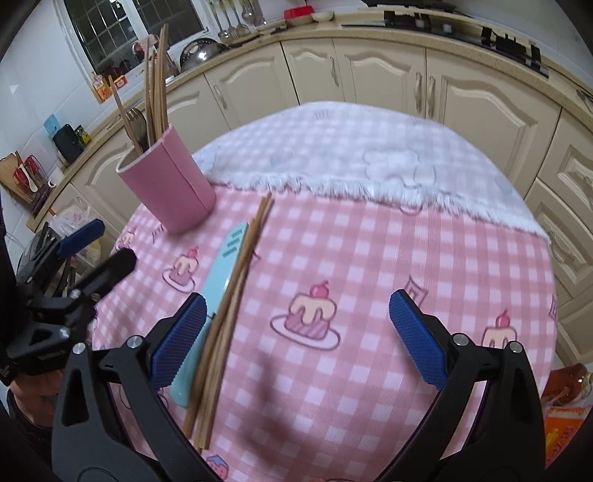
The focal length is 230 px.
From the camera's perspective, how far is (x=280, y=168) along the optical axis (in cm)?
27.0

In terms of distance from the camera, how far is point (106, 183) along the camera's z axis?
0.83m

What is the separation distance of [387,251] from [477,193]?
4.74 inches

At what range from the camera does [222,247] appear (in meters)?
0.22

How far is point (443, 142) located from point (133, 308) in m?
0.43

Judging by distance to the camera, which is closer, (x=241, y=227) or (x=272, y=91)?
(x=241, y=227)

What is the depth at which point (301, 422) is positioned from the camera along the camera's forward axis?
11.5cm

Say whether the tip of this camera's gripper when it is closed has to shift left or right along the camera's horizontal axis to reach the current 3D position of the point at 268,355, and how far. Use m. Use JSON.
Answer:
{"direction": "left", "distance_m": 0.024}

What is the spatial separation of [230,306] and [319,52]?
1.01 metres

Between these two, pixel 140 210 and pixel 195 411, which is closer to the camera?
pixel 195 411

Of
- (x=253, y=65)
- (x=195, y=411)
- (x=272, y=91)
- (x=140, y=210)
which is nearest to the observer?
(x=195, y=411)

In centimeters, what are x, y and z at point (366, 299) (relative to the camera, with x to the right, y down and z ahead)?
(5.0, 5.2, 15.9)

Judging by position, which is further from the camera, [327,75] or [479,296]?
[327,75]

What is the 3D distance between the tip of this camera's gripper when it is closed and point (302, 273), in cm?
5.6

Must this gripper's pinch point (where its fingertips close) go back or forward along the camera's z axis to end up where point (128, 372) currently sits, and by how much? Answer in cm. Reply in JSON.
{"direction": "back", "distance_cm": 8.1}

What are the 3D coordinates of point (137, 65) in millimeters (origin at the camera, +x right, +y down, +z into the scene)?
(-1084, -1096, 943)

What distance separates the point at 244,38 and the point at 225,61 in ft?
2.03

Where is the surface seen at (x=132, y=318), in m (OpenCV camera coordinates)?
(-0.192, 0.104, 0.197)

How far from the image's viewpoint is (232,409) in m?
0.13

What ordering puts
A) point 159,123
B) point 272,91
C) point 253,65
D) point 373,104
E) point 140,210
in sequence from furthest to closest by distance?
point 272,91 > point 253,65 > point 373,104 > point 140,210 > point 159,123

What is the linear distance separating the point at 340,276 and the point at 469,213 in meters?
0.14

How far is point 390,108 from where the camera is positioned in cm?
69.5

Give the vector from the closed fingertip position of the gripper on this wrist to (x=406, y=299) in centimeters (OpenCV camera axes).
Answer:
(5.1, -0.2, -3.1)

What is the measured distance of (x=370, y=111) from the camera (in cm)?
30.2

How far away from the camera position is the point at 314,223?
0.21 metres

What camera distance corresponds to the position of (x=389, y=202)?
7.89 inches

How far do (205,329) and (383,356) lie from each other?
0.469 feet
